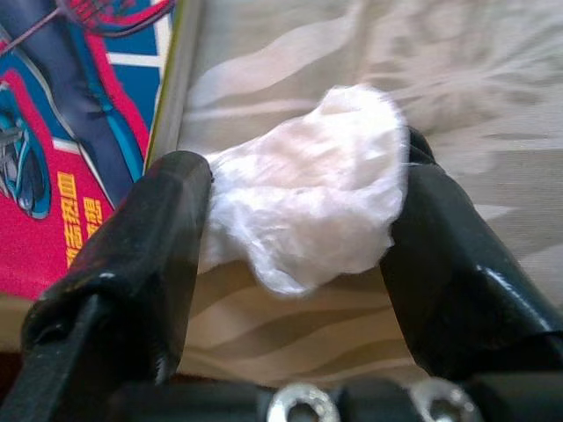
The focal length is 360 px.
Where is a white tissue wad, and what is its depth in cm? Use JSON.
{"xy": [308, 195], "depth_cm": 7.6}
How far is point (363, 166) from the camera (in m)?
0.075
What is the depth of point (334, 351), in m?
0.109
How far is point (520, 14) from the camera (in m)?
0.083
